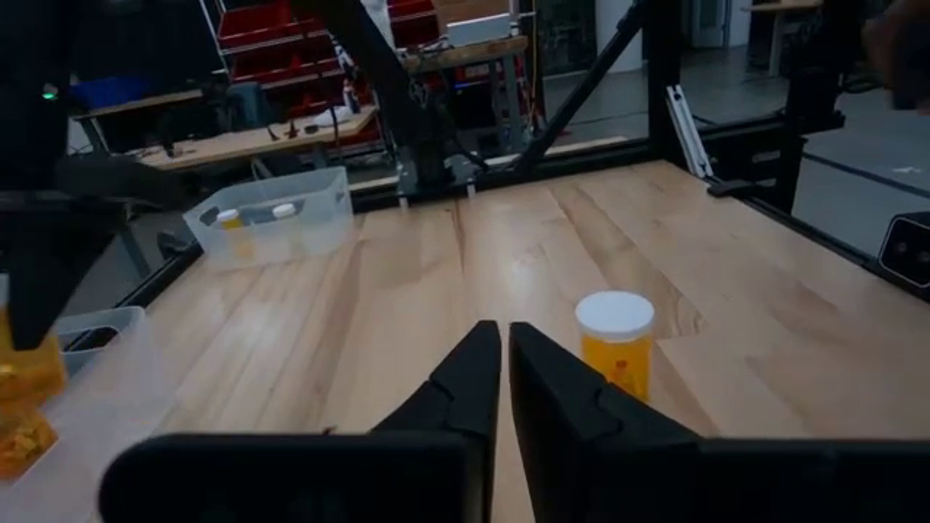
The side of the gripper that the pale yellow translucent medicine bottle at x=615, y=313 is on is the right.
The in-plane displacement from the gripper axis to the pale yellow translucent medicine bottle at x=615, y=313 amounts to 7.8 cm right and 6.8 cm down.
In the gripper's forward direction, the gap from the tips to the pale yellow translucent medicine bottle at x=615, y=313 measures 16.1 cm.
